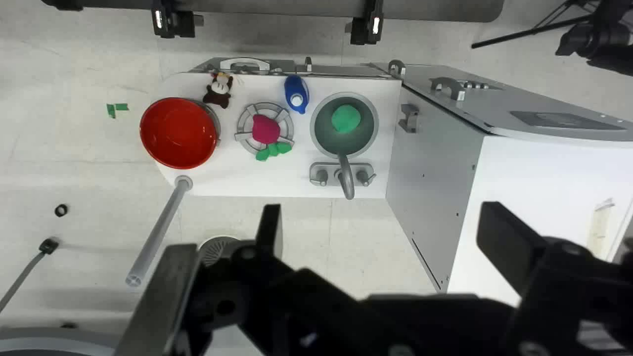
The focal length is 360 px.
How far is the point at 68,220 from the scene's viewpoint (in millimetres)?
1394

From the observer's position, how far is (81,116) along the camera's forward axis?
4.094 feet

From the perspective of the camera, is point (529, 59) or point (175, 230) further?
point (175, 230)

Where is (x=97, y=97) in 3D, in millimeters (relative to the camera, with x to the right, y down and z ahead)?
(-748, -279, 1226)

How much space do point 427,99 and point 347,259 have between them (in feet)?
2.96

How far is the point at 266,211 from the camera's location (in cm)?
14.6

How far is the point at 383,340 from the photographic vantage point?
0.233 feet

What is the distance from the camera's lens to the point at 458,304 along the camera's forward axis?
0.09 meters

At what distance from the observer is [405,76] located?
0.87 m

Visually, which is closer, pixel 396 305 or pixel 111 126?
pixel 396 305

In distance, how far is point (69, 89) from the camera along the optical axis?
3.982 feet

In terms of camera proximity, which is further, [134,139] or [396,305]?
[134,139]

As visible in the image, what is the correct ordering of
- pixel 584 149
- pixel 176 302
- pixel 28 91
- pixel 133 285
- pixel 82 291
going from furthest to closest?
pixel 82 291 → pixel 28 91 → pixel 133 285 → pixel 584 149 → pixel 176 302

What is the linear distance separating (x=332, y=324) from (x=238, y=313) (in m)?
0.05

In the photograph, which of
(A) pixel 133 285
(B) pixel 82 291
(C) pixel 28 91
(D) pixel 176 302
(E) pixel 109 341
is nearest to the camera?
(D) pixel 176 302

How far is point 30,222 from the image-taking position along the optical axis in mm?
1390

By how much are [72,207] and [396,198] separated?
4.053 ft

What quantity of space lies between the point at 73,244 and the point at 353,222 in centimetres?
110.2

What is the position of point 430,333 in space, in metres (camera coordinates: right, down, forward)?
(0.026, 0.035, 0.084)

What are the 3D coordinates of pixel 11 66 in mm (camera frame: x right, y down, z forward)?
(-997, -366, 1179)

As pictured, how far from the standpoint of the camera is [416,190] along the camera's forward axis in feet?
2.32

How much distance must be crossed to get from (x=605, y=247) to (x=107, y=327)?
1.81 meters

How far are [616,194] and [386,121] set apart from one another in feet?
1.49
